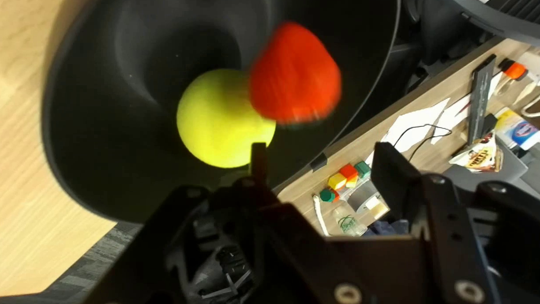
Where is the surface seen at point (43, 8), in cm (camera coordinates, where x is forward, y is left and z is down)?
(13.6, 9.5, -6.0)

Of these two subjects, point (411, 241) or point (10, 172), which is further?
point (10, 172)

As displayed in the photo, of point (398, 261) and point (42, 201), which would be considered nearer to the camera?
point (398, 261)

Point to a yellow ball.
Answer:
(219, 121)

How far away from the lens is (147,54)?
0.182m

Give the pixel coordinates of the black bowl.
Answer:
[99, 125]

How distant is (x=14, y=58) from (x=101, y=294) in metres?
0.124

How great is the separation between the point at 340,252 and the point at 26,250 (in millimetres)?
237

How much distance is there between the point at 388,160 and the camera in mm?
140

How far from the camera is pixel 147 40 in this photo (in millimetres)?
175

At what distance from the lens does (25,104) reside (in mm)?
158

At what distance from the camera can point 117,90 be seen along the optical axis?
181 mm

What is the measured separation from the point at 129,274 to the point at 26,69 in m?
0.122

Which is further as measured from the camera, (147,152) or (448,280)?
(147,152)

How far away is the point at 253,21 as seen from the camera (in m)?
0.205

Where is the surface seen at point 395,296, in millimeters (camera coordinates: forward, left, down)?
(76, -29, 34)

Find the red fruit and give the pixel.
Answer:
(294, 75)

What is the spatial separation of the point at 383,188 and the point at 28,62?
0.169 m

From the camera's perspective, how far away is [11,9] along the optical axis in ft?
0.428

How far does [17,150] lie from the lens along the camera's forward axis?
17.2cm
